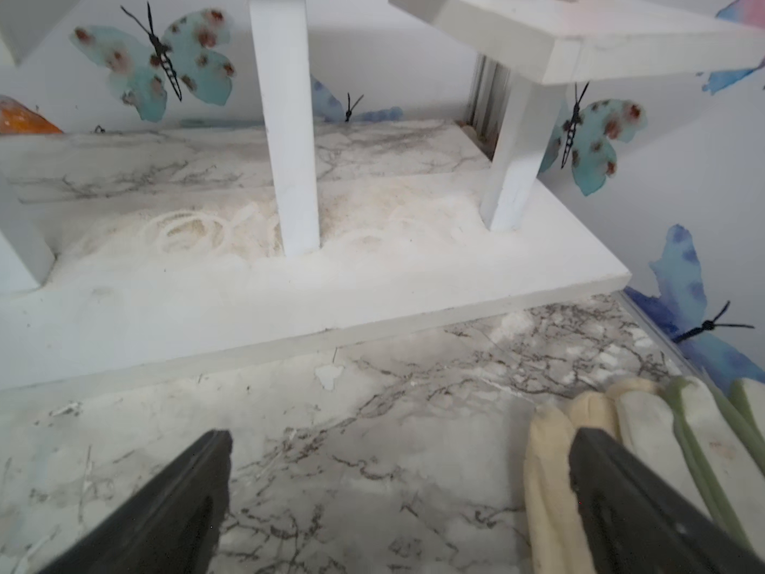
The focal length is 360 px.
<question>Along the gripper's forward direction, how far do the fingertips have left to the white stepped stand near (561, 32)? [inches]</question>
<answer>3.4</answer>
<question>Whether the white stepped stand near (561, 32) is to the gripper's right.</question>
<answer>yes</answer>
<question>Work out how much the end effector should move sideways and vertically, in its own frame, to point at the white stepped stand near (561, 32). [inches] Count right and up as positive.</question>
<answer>(2.3, 3.7)</answer>
